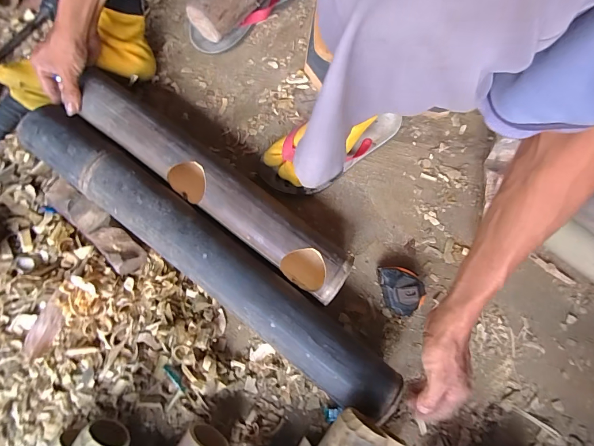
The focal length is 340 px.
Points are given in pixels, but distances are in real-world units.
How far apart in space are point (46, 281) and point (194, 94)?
0.353 m

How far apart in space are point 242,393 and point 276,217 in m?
0.250

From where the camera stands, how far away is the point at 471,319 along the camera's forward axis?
0.342 m

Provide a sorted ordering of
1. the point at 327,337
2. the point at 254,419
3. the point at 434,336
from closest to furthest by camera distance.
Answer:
1. the point at 434,336
2. the point at 327,337
3. the point at 254,419

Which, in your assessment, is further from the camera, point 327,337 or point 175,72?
point 175,72

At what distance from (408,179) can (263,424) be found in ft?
1.390

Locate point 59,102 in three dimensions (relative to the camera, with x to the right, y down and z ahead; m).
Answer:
(-0.338, -0.172, 0.474)

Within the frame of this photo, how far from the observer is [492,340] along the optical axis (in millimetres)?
515

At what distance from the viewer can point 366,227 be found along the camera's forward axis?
54.1cm

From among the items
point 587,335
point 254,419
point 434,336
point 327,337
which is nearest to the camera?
point 434,336

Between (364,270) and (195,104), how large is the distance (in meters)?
0.383

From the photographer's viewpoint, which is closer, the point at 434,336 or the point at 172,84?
the point at 434,336

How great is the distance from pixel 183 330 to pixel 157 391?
91 millimetres

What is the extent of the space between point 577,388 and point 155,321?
0.609 meters

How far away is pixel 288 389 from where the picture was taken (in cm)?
48.5

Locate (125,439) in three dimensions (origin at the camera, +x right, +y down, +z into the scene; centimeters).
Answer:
(-19.8, 24.9, 39.2)

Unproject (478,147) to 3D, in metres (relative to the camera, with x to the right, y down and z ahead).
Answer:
(0.303, -0.126, 0.574)

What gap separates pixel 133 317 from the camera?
475 millimetres

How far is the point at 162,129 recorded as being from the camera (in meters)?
0.470

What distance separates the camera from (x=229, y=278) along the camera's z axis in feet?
1.428

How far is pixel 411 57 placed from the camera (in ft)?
0.464

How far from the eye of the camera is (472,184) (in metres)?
0.560

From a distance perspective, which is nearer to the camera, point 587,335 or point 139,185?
point 139,185
